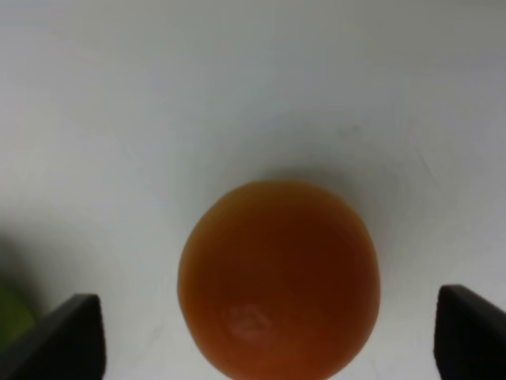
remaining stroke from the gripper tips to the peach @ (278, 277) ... 2.1cm
